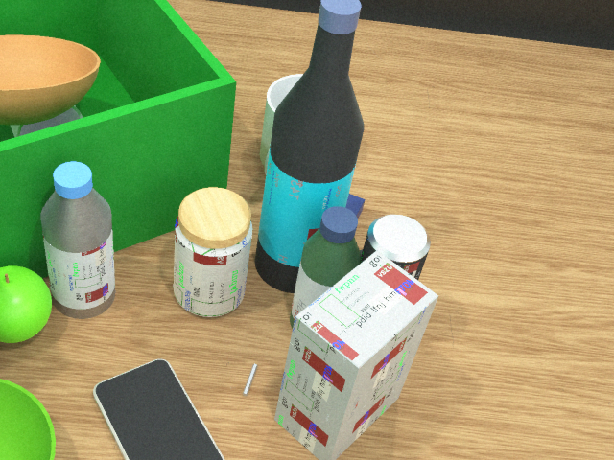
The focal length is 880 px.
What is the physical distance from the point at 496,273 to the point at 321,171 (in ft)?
0.87

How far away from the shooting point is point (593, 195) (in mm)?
994

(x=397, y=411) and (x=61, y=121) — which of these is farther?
(x=61, y=121)

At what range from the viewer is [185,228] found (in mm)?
734

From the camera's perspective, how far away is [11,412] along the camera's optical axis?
69.6cm

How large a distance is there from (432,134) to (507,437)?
1.290 feet

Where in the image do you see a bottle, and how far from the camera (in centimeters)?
(311, 149), 70.6 centimeters

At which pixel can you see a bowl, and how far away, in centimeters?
(11,72), 88.4 centimeters

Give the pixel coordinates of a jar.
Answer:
[211,251]

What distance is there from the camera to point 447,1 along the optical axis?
118.4 centimetres

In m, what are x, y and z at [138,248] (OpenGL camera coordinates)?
(-0.165, -0.018, -0.855)

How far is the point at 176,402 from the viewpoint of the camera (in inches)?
29.06

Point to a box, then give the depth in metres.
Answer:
[352, 355], 0.622 metres

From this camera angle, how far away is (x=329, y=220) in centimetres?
71.8

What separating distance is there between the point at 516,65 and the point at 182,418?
67.2 cm

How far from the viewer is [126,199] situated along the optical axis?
0.81 meters

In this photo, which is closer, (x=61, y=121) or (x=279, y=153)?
(x=279, y=153)

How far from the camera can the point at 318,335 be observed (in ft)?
2.07

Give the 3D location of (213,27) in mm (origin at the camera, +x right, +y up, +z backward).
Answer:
(-120, 259, -1116)

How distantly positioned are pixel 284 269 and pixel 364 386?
19.2cm
